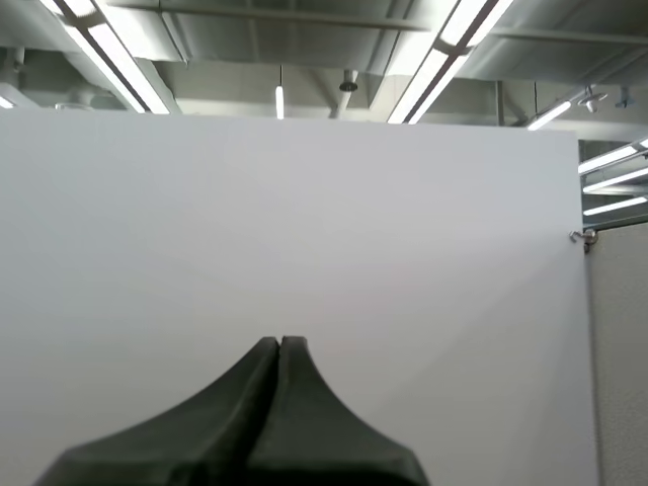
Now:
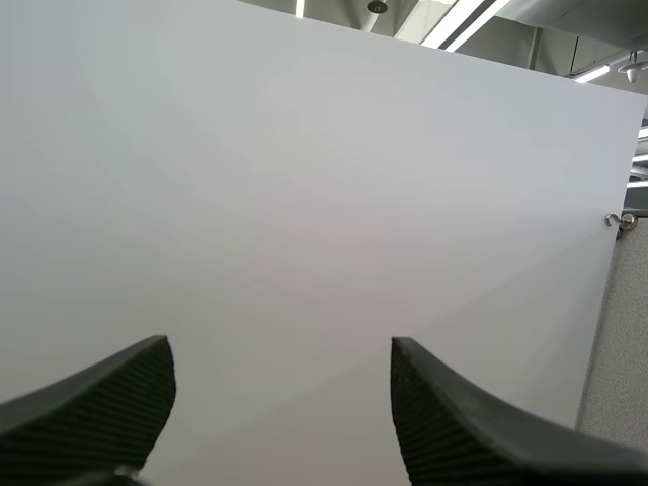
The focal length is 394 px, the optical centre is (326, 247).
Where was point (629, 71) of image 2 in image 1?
[588, 103]
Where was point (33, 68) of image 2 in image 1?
[69, 192]
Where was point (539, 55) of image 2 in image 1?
[504, 101]
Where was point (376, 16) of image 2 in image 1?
[349, 94]
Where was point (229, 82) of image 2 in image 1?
[226, 177]
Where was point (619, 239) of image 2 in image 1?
[587, 252]
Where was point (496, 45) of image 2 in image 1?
[464, 99]
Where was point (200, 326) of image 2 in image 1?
hidden
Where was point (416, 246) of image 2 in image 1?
[406, 287]
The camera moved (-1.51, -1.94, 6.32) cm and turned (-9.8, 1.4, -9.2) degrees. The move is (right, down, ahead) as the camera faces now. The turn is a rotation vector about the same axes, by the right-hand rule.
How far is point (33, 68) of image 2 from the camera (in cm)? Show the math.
In image 1: (69, 192)
Lens distortion: small
With the camera's turn undone = (69, 192) rotated by (9.8, -1.4, 9.2) degrees = (60, 75)
Shift in x = 60 - 33 = 27 px
Pixels from centre = 60 - 326 = -266 px
Depth = (focal length × move right - pixels from centre × move ahead) / shift = (394 × (-1.51) - (-266) × 6.32) / 27 = (-594.94 - (-1681.12)) / 27 = 1086.18 / 27 = 40.2 cm
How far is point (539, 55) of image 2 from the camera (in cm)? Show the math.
In image 1: (504, 101)
Lens distortion: small
With the camera's turn undone = (504, 101) rotated by (9.8, -1.4, 9.2) degrees = (533, 54)
Shift in x = 533 - 539 = -6 px, too small to triangulate
Depth by eye ≈ 368.9 cm
